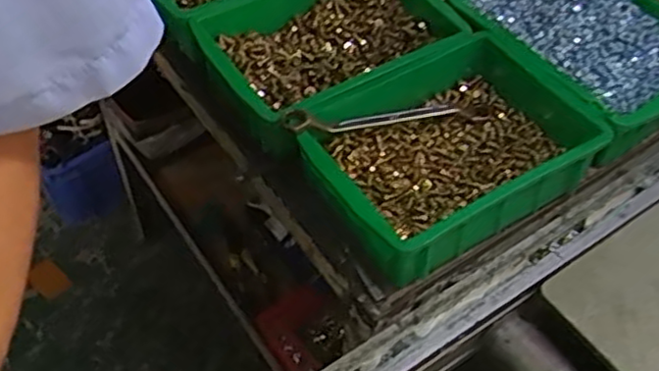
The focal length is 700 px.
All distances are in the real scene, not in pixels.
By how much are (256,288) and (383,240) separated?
1.758 feet

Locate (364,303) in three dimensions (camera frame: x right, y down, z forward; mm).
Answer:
(29, 100, 596)

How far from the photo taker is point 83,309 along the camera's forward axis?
1437mm

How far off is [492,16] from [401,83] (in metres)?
0.15

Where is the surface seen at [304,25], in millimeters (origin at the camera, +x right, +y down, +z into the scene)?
(-28, -180, 790)

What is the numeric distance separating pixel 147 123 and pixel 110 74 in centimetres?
83.7

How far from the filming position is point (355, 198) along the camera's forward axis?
0.58 metres

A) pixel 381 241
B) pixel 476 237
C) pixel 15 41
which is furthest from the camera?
pixel 476 237

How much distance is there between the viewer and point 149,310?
143.1cm

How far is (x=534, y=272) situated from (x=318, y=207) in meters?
0.21

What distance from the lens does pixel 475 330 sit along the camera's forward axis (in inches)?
24.27

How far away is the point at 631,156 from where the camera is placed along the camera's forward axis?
724 mm

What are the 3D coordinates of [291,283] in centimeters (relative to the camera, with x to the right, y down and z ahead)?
(-5.6, 14.4, 103.7)

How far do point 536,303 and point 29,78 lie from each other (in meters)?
0.49

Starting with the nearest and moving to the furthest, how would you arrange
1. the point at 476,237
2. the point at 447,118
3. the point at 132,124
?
the point at 476,237, the point at 447,118, the point at 132,124

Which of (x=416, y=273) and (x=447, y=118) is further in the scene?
(x=447, y=118)

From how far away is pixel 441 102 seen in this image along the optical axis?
2.336ft

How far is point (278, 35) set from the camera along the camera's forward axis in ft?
2.54

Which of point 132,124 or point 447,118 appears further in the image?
point 132,124

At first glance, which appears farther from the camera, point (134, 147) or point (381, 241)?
point (134, 147)

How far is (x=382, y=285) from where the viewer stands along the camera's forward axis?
61.1 cm

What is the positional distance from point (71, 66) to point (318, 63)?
0.50m

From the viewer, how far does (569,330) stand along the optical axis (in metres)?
0.62
